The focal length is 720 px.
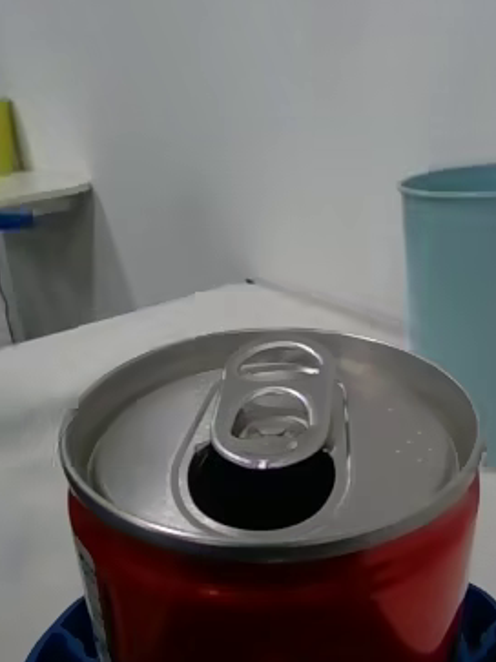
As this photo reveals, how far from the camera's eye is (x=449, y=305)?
0.534 meters

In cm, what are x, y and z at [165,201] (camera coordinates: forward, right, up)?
(140.8, -16.0, 25.0)

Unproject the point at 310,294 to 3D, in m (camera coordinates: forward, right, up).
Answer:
(1.034, 0.091, 0.052)

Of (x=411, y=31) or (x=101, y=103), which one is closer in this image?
(x=411, y=31)

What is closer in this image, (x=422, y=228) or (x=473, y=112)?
(x=422, y=228)

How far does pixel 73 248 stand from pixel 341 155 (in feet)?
4.400

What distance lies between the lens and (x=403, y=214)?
0.559m

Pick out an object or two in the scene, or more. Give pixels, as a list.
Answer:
- can (276, 571)

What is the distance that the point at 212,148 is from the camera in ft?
3.868

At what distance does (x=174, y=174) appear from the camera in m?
1.338

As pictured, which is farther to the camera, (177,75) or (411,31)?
(177,75)

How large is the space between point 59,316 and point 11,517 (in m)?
1.960

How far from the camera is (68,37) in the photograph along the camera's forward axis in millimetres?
1632

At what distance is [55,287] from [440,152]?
1874 millimetres

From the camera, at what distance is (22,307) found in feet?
9.913

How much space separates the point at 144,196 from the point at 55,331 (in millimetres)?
1243

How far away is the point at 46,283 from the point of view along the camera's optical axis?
2.518 m

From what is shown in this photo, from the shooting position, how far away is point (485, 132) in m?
0.679
